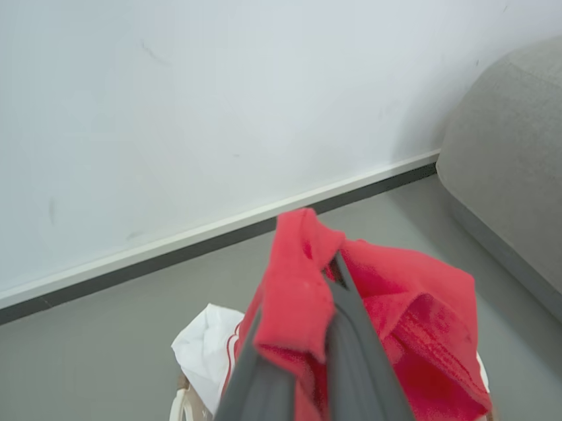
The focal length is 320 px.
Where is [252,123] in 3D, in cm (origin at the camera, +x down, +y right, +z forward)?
(-13.7, -4.4, 51.6)

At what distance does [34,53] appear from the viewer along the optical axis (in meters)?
0.36

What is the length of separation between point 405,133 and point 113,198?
551 mm

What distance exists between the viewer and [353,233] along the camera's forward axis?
659mm

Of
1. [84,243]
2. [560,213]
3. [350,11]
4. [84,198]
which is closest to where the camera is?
[560,213]

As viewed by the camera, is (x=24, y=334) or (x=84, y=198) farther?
(x=24, y=334)

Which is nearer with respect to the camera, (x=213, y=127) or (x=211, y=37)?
(x=211, y=37)

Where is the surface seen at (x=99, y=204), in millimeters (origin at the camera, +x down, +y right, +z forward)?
(-9, -279, 513)

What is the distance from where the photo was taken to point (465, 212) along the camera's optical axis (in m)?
0.55

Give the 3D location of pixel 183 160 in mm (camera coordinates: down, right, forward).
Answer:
(-79, -151, 514)

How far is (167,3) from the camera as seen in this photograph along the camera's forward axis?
0.38 meters

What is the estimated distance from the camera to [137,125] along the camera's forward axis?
1.494 ft

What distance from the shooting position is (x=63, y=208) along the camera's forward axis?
495 millimetres

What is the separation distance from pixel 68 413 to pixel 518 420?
2.072 feet

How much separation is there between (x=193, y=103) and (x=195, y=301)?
13.29 inches

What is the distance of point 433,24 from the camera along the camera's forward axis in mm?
510

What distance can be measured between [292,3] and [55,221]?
1.525 feet

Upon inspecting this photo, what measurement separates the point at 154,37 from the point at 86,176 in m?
0.22

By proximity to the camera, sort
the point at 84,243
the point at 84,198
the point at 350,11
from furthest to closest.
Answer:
the point at 84,243, the point at 84,198, the point at 350,11

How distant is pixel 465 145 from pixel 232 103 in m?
0.37

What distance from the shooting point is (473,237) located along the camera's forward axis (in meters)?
0.61

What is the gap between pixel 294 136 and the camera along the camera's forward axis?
0.56 metres

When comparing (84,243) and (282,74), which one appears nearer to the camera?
(282,74)
